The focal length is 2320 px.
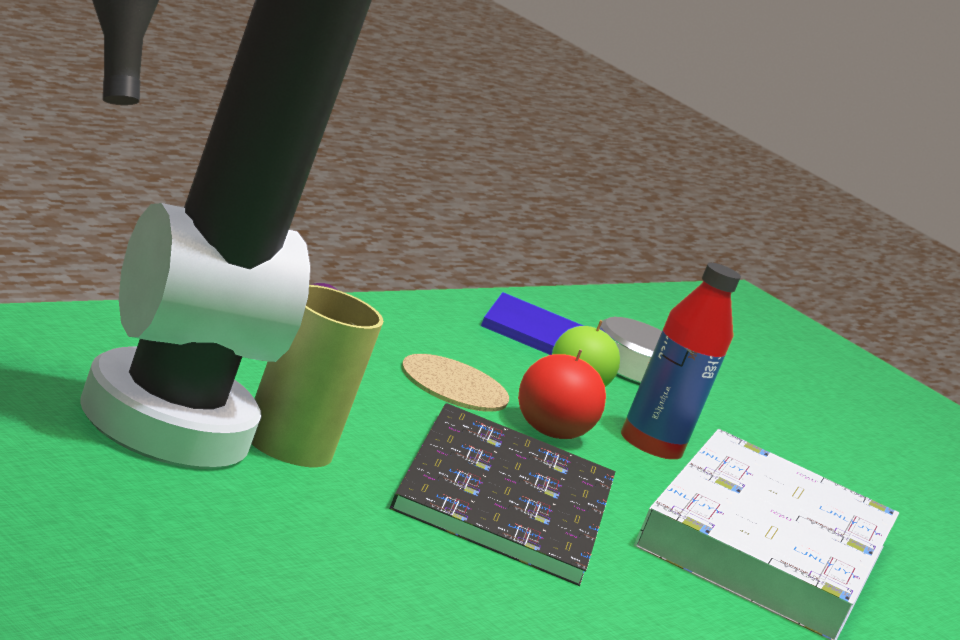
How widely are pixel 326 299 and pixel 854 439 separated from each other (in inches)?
27.41

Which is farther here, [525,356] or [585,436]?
[525,356]

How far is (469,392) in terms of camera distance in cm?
193.5

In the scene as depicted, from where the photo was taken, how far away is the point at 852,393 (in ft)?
7.680

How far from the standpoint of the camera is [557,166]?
5849 millimetres

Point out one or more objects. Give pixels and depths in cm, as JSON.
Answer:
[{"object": "bottle", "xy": [683, 367], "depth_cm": 194.0}]

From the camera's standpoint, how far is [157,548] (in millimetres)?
1479

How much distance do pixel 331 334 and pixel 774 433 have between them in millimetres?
625

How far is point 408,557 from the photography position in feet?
5.254

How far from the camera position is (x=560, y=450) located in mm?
1859

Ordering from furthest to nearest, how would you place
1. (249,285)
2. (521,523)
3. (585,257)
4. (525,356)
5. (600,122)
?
(600,122), (585,257), (525,356), (521,523), (249,285)

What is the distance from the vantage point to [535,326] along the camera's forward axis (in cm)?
214.3

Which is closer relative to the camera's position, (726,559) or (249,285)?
(249,285)

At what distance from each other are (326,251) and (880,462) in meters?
2.496

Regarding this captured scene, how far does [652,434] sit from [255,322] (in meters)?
0.484

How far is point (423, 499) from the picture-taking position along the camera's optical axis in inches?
65.71

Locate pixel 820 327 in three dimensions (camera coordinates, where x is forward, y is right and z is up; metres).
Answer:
(2.528, 0.371, -0.008)

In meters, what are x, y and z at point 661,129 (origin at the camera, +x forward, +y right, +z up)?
(6.691, 0.523, 0.549)
